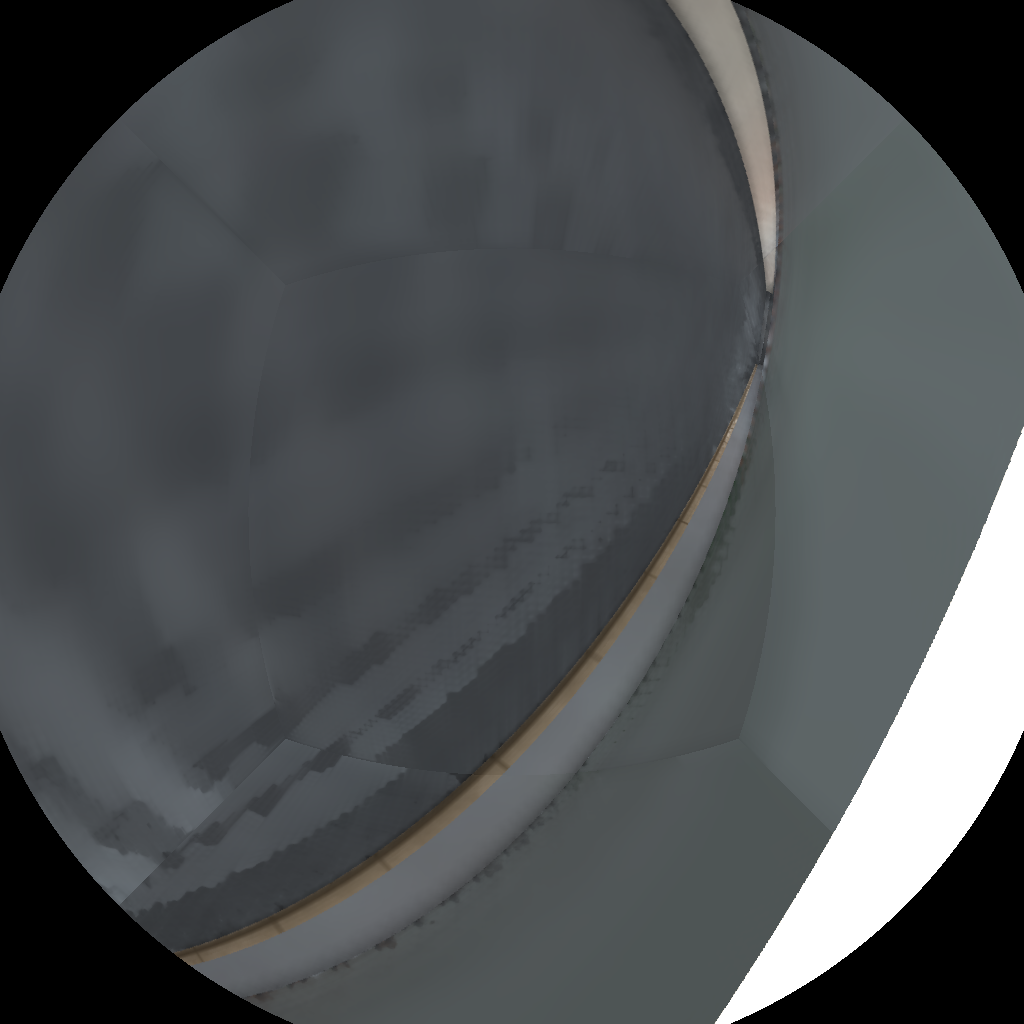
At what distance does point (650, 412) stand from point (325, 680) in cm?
43.6

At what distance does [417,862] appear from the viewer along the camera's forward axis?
319 millimetres

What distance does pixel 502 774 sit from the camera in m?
0.467

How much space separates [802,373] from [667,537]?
0.986 m

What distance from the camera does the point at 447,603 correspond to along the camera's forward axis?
218 mm

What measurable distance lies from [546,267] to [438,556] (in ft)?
0.609

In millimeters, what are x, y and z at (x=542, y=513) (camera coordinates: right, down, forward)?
(25, 1, 271)

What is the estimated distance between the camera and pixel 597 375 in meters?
0.255

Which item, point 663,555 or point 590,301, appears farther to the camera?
point 663,555

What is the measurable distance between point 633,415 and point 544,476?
17.1 centimetres

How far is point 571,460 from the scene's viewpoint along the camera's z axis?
275 millimetres

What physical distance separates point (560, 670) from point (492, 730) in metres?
0.189

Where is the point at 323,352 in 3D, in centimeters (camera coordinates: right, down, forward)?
(-6.8, -5.8, 9.9)

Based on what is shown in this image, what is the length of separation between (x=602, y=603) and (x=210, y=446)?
1.998 feet

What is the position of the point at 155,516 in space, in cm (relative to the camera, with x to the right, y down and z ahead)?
(-12.1, 0.2, 6.7)

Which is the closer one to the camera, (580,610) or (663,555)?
(580,610)

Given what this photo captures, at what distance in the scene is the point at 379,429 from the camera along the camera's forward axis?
132mm

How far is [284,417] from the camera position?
0.098m

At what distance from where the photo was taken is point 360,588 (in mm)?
155

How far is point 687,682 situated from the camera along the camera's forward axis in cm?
7.3

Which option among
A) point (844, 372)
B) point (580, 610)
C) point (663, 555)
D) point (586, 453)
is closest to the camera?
point (844, 372)

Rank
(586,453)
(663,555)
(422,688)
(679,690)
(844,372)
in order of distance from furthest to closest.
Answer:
1. (663,555)
2. (586,453)
3. (422,688)
4. (679,690)
5. (844,372)

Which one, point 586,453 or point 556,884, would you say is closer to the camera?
point 556,884
